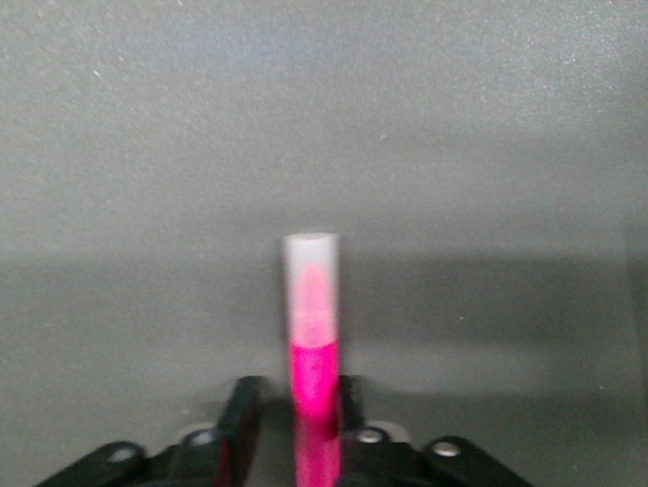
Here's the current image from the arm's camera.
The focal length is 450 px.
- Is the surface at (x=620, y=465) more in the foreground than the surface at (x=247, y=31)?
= No
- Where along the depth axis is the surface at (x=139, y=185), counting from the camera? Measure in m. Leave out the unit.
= 0.144
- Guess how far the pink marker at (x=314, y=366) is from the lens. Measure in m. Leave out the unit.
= 0.139
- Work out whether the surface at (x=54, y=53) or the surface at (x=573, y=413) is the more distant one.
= surface at (x=573, y=413)
